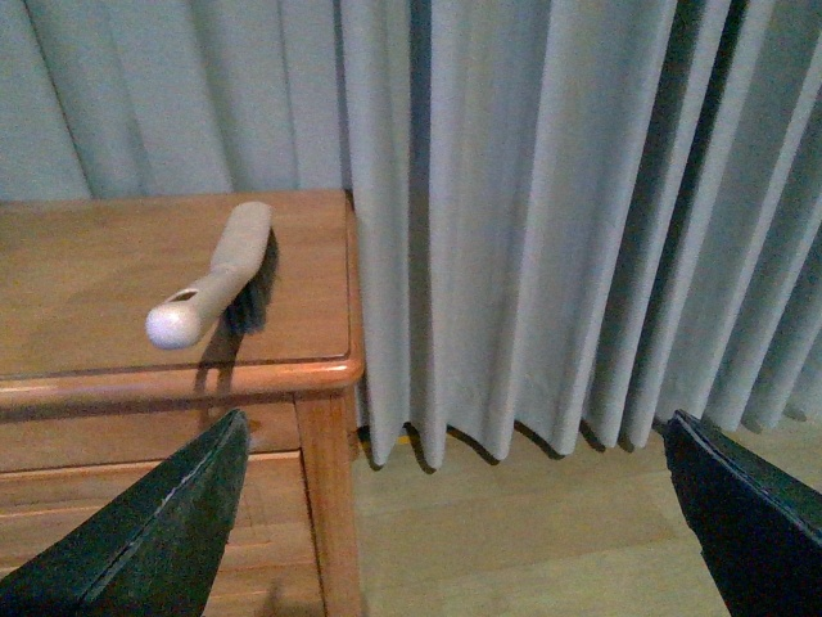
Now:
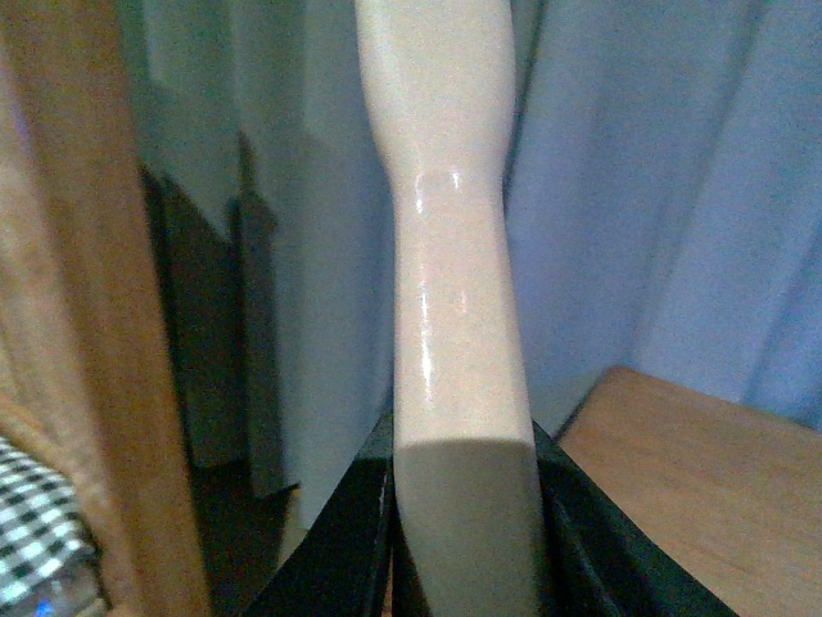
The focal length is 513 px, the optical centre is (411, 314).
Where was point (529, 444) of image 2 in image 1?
on the gripper
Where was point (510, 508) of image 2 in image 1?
moved
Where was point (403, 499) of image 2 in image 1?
moved
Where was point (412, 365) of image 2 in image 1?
moved
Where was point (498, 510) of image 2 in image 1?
moved
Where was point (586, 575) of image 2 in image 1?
on the gripper
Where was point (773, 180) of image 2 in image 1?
out of view
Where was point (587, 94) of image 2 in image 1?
out of view
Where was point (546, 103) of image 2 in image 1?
out of view
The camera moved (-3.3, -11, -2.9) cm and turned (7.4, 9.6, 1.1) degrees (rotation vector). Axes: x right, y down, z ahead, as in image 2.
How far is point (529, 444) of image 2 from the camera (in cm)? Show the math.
In image 1: it moves with the camera, so can't triangulate
Estimated depth ≈ 8.3 cm
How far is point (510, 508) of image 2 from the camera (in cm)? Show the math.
In image 1: it moved, so can't triangulate
Estimated depth ≈ 7.5 cm
